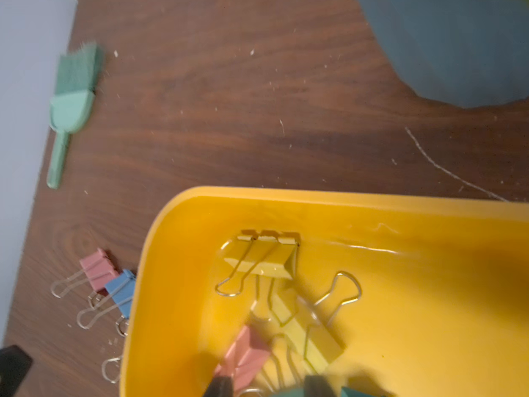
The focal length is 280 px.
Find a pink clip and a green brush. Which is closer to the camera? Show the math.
Pink clip: at (246, 357), depth ≈ 19.4 cm
Green brush: at (79, 65), depth ≈ 42.7 cm
Comparison: 19.4 < 42.7
Closer to the camera: pink clip
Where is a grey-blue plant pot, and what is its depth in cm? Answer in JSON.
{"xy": [477, 48], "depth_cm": 10.3}
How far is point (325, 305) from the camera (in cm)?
18.8
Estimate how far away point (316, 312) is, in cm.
19.0
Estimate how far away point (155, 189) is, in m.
0.303
